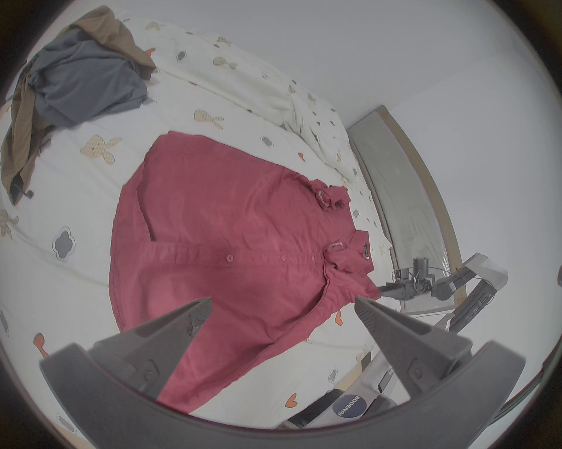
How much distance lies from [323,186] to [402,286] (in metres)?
0.394

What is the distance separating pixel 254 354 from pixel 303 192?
0.393m

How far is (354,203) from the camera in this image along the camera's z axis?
67.2 cm

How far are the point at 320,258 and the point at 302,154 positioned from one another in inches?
14.59

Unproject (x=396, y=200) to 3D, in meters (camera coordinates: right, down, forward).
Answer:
(0.738, -0.162, 0.820)

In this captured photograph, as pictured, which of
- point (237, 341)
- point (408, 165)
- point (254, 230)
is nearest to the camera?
point (237, 341)

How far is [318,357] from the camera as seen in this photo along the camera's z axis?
0.901 feet

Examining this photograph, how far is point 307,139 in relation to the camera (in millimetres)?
547

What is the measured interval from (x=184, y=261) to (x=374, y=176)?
3.892 feet

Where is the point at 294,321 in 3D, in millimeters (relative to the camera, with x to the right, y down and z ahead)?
(26, 183, 257)

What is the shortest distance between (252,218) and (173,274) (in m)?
0.164

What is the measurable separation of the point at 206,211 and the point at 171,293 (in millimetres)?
135

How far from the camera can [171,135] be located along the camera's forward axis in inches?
8.72

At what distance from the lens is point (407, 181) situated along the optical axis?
0.760 m

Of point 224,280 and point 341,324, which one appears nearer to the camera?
point 224,280

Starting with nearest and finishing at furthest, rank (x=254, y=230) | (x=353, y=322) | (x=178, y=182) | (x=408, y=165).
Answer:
(x=178, y=182), (x=254, y=230), (x=353, y=322), (x=408, y=165)

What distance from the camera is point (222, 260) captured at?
219 millimetres

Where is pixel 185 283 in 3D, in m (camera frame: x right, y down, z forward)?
(-0.129, 0.078, 0.177)

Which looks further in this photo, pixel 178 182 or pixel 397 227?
pixel 397 227

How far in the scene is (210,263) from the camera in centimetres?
20.7

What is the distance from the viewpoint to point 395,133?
2.746 feet

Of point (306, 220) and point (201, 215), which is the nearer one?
point (201, 215)

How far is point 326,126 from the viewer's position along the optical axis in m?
0.719
